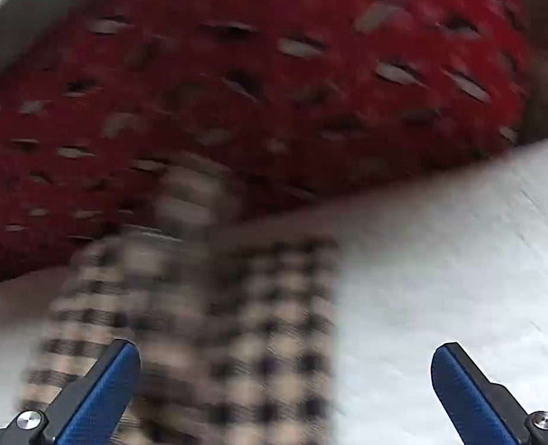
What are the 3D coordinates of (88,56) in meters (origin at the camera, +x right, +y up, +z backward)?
(-0.201, 0.183, -0.329)

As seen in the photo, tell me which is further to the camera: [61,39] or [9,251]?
[9,251]

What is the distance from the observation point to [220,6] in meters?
0.302

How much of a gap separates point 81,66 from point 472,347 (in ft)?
1.492

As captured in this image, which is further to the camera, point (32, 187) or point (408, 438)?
point (32, 187)

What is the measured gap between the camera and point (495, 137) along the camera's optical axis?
13.85 inches

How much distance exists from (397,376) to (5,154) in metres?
0.538

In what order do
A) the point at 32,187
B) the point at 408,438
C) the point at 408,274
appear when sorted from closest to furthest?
the point at 408,438 < the point at 408,274 < the point at 32,187

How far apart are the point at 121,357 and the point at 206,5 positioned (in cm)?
32.0

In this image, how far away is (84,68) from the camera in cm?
33.8

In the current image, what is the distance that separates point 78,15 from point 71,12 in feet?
0.034

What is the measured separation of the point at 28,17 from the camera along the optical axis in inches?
11.35

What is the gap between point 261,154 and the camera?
39.3 cm

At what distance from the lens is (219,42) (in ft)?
1.058

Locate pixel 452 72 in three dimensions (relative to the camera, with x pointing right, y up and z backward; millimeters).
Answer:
(182, 156, -320)

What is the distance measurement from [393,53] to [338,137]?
10.7cm

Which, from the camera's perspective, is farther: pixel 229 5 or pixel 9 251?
pixel 9 251

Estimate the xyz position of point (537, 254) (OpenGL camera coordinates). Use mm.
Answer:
(220, -24, -246)

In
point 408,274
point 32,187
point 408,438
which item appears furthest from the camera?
point 32,187

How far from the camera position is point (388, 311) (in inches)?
10.48

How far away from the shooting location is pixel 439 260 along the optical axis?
0.282 meters

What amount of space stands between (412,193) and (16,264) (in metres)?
0.655

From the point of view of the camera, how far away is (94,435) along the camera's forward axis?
75 mm
